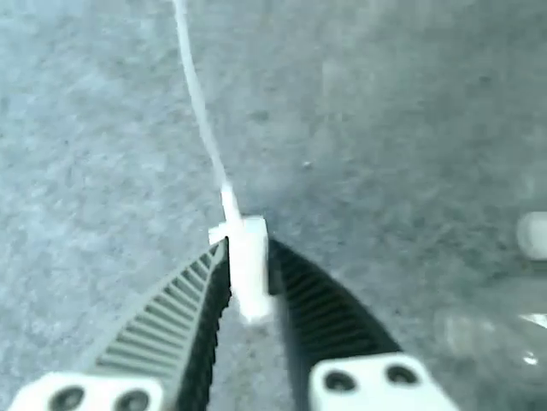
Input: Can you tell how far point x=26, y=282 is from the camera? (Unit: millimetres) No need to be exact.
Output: 183 mm
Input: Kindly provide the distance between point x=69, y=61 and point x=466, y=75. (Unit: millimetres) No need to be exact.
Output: 173 mm
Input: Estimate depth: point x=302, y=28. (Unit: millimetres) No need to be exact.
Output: 165 mm
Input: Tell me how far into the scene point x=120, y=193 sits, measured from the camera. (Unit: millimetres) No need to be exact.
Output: 177 mm
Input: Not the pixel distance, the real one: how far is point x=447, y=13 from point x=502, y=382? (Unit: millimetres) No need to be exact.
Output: 158 mm
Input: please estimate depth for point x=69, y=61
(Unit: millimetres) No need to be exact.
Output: 175 mm
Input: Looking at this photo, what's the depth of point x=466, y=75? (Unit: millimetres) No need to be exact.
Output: 160 mm
